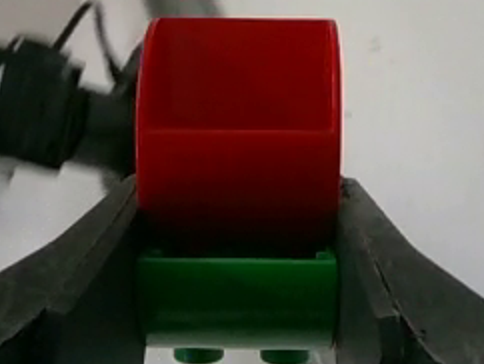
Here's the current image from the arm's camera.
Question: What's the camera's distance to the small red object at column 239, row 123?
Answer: 12.6 cm

